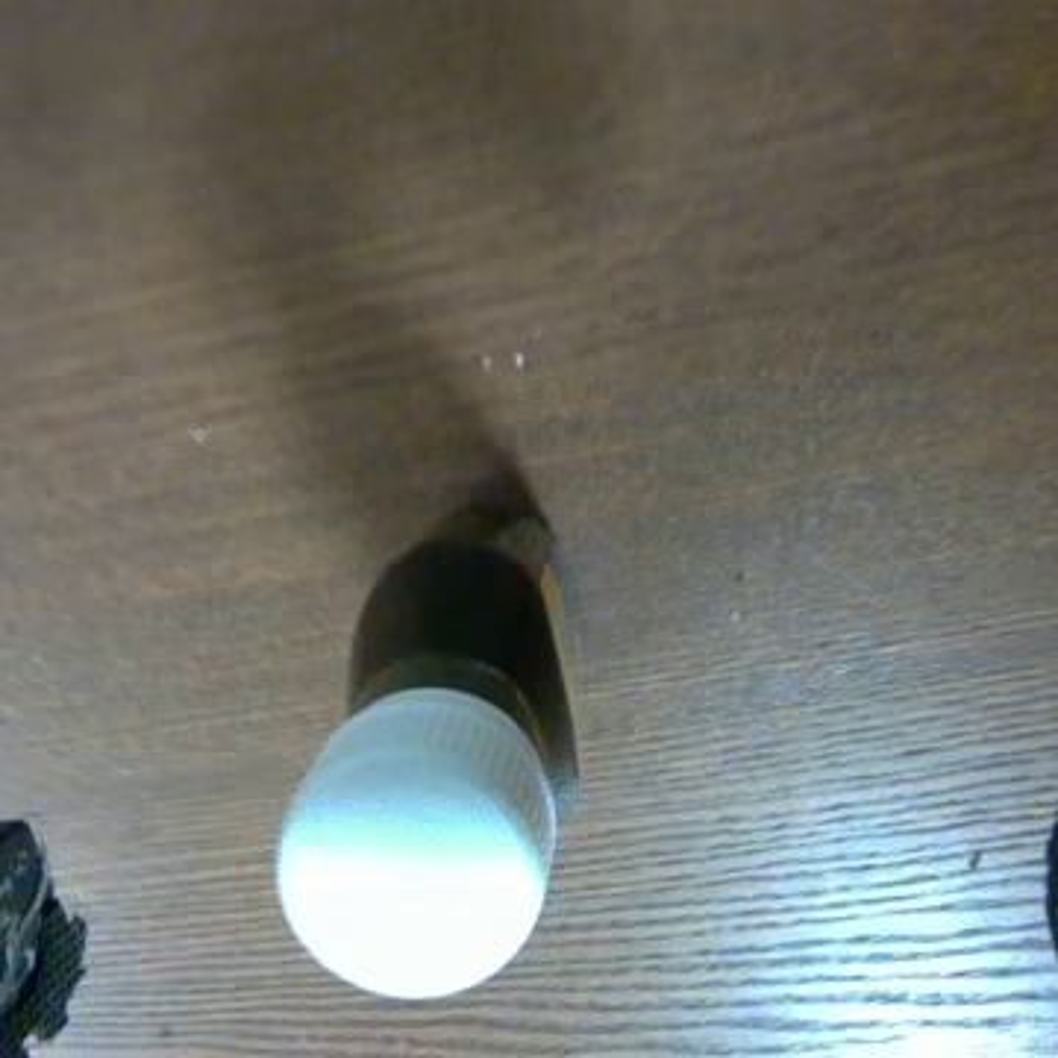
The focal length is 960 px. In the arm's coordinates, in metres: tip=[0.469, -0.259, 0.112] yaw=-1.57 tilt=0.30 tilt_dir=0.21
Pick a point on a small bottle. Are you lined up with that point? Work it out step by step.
Small bottle: pixel (415, 847)
Where the gripper would land: (509, 857)
Offset right in the picture ≈ -0.010 m
Offset up in the picture ≈ 0.001 m
Picture right, in the arm's axes = (cos(yaw), sin(yaw)) = (cos(-1.57), sin(-1.57)) = (0.001, -1.000)
Picture up, in the arm's axes = (-sin(yaw), cos(yaw)) = (1.000, 0.001)
Move = offset right × picture right + offset up × picture up = -0.010 × (0.001, -1.000) + 0.001 × (1.000, 0.001) = (0.001, 0.010) m
Target = tip + move = (0.469, -0.259) + (0.001, 0.010) = (0.470, -0.249) m
Length of the move = √(0.001² + 0.010²) = 0.010 m
Lined up (within 0.02 m)? 0.010 < 0.02, so yes
